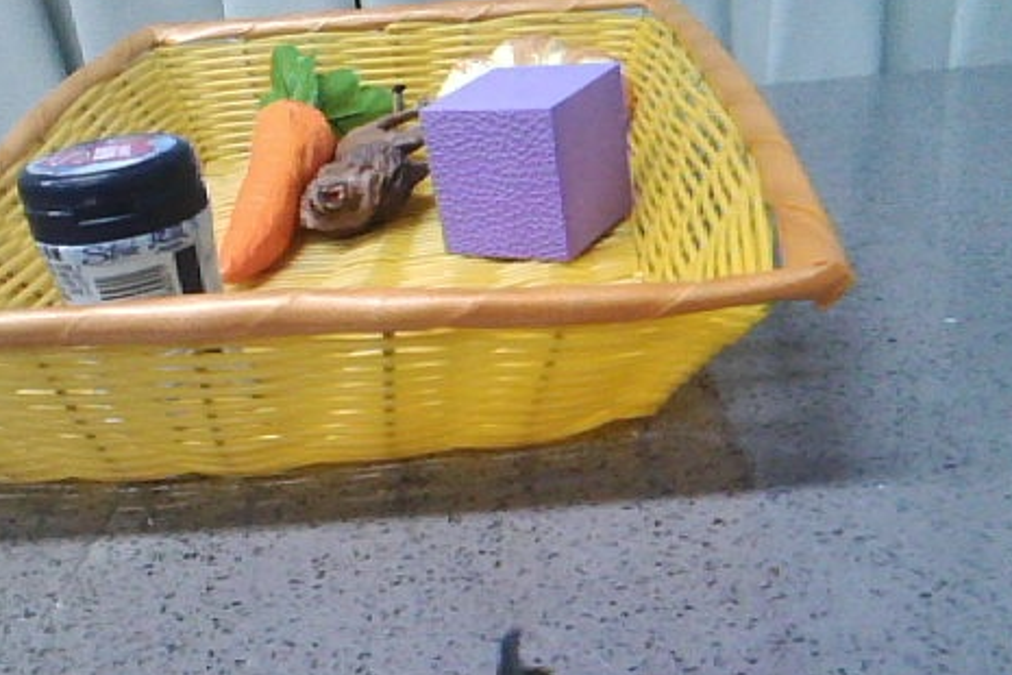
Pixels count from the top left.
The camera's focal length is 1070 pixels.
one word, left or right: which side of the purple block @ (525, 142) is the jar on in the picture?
Left
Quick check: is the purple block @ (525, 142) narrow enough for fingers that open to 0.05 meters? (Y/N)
N
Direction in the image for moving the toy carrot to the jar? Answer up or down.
Down
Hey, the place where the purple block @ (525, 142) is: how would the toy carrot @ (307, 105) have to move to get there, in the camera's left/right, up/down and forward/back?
Right: 0.098 meters; down: 0.051 meters; back: 0.112 meters
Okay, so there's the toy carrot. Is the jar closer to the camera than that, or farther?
Closer
